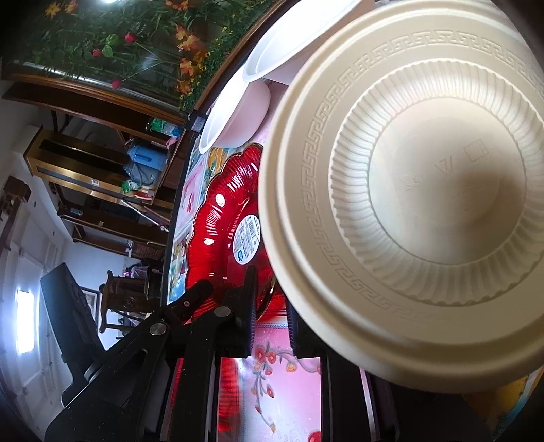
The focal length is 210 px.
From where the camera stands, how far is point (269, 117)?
21.2cm

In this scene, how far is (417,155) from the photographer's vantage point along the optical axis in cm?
7.9

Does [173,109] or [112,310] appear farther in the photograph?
[173,109]

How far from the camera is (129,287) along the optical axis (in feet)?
3.789

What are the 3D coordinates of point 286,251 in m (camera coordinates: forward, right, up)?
(0.074, 0.006, -0.011)

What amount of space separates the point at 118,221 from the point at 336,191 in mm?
4094

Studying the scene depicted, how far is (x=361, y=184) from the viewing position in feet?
0.331

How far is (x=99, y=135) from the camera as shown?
1534mm

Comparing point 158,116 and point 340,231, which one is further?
point 158,116

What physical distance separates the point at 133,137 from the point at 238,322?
1.927 metres

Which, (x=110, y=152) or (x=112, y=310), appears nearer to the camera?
(x=112, y=310)

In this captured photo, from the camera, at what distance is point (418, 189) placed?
0.252ft

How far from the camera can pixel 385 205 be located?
0.090 meters

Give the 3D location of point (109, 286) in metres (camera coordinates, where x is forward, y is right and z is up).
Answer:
(1.026, -1.048, -0.420)

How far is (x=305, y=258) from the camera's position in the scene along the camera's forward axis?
0.070 m

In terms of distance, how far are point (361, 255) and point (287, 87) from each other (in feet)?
0.667

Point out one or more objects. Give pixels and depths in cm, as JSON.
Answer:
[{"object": "cream ribbed bowl", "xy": [425, 204], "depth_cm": 7.3}]

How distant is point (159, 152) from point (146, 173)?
24.9 cm
